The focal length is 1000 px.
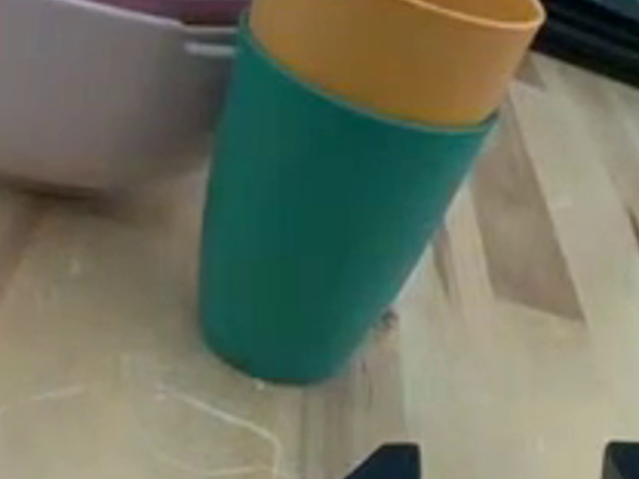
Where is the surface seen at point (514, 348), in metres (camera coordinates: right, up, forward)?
(0.075, -0.042, 0.375)

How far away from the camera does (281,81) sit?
26.2 cm

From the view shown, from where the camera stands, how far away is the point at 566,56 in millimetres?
738

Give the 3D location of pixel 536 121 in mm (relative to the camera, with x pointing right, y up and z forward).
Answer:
(129, 70, 592)

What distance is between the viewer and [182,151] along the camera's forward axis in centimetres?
33.7

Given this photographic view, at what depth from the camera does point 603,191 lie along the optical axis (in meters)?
0.538

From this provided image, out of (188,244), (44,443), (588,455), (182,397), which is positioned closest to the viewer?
(44,443)

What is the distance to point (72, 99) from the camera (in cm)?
31.0

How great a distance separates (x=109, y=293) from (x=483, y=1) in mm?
148

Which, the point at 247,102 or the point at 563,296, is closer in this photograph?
the point at 247,102

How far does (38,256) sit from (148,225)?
0.152 ft

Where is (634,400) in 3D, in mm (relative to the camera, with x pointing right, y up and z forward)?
(121, -62, 371)

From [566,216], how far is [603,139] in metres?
0.133

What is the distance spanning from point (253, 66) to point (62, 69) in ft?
0.216

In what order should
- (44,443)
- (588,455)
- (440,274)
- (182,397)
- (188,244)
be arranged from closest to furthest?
(44,443)
(182,397)
(588,455)
(188,244)
(440,274)

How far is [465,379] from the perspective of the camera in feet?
1.139

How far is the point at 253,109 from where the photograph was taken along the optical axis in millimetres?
273

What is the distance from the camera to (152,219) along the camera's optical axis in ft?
1.218

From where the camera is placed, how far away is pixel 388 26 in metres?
0.243

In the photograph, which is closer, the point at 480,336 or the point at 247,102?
the point at 247,102

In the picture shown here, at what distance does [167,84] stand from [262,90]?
5.5 cm

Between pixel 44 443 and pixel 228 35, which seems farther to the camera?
pixel 228 35
